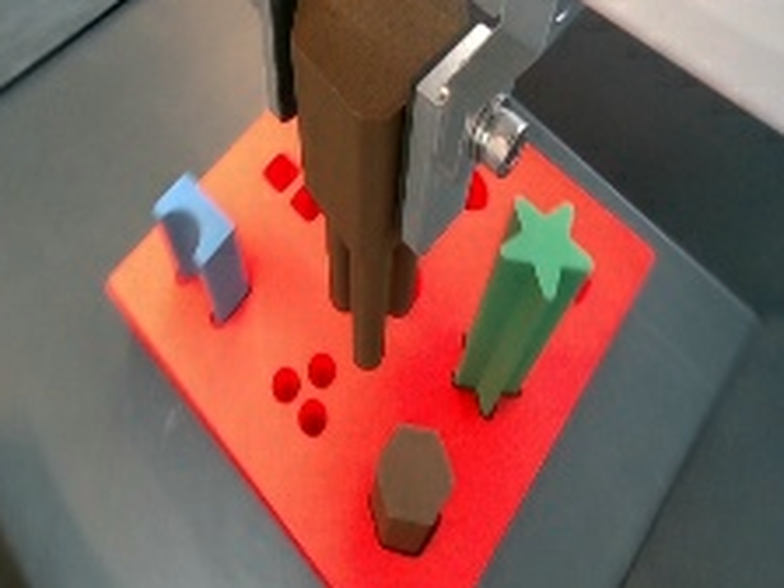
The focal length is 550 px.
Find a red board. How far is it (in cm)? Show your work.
Position in the image: (309, 439)
Edge pixels: (255, 490), (561, 173)
Size in pixels = √((561 - 255)² + (490 - 173)²) = 441 px
True size ≈ 23.3 cm
Distance = focal length · true size / size in pixels = 550 · 23.3 / 441 = 29.1 cm
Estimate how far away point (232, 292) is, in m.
0.299
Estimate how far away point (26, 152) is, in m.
0.417
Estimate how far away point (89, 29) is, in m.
0.466
